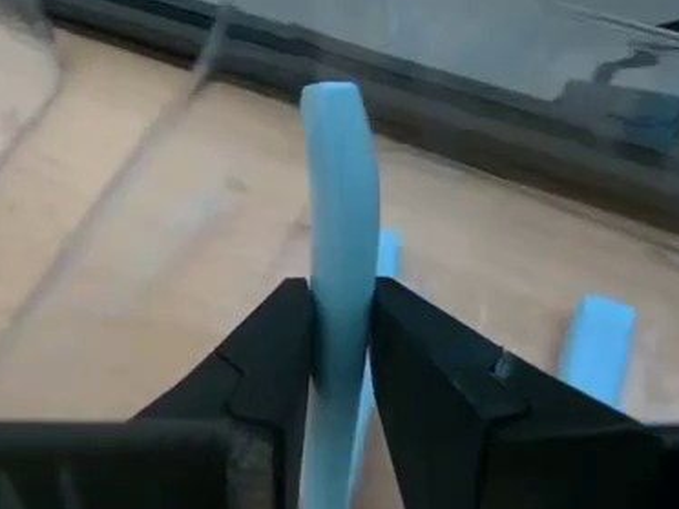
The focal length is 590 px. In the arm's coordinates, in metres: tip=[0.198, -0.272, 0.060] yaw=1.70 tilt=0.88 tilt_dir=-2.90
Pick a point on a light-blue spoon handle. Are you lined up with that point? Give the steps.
Light-blue spoon handle: pixel (334, 214)
Spot straight below the gripper: (334, 297)
Error right in the picture: about 0.001 m
Error up in the picture: about 0.005 m
Picture right, in the arm's axes = (cos(yaw), sin(yaw)) = (cos(1.70), sin(1.70)) = (-0.129, 0.992)
Picture up, in the arm's axes = (-sin(yaw), cos(yaw)) = (-0.992, -0.129)
Move = error right * picture right + error up * picture up = 0.001 * (-0.129, 0.992) + 0.005 * (-0.992, -0.129) = (-0.005, 0.000) m
New position = tip + move = (0.198, -0.272) + (-0.005, 0.000) = (0.193, -0.272) m
Length of the move = sqrt((-0.005)^2 + 0.000^2) = 0.005 m
Lined up (within 0.02 m)? 0.005 < 0.02, so yes
